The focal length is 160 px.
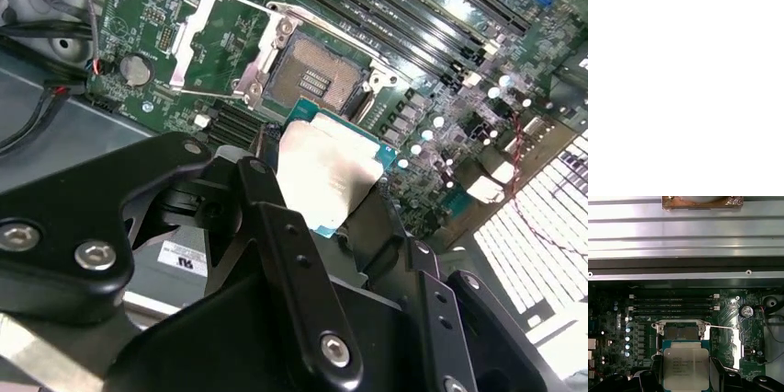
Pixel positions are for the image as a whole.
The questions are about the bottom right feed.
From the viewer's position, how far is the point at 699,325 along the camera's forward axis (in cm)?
27.7

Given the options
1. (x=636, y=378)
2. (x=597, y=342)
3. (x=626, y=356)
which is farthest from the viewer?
(x=626, y=356)

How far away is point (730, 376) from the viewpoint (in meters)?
0.107

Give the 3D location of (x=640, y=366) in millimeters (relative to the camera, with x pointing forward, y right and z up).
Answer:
(273, -79, -126)

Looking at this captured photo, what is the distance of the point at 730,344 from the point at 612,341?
206 millimetres

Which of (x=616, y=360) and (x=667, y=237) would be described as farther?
(x=667, y=237)

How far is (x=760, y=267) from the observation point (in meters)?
0.142

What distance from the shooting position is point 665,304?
0.929 feet

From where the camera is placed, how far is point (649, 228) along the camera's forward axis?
31.7 centimetres

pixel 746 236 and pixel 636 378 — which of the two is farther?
pixel 746 236

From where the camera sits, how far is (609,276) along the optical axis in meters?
0.137

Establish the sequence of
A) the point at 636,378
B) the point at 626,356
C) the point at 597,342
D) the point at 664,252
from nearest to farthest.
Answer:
the point at 636,378, the point at 597,342, the point at 626,356, the point at 664,252

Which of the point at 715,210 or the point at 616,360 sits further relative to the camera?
the point at 715,210

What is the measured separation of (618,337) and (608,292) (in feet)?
0.270

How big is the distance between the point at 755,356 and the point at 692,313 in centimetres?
13.1

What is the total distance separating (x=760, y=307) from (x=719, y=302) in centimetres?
6.8

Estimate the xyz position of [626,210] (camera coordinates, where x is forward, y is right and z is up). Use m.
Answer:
(0.319, -0.120, 0.170)

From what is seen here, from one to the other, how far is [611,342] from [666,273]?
0.200 meters

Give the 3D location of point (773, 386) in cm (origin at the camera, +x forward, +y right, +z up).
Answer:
(9.9, 5.3, -5.6)

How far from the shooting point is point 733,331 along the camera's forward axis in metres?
0.240

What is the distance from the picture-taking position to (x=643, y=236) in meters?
0.315

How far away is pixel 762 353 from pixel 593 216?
0.413 metres

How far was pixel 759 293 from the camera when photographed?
0.293 m
